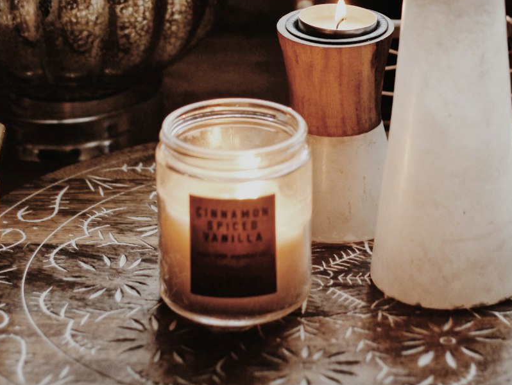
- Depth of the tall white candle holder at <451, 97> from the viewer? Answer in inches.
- 29 inches, roughly.
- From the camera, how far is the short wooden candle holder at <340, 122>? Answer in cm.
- Around 81 centimeters.
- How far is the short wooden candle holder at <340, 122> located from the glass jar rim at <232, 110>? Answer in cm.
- 5 centimeters
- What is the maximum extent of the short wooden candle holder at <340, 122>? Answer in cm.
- close to 10 centimeters
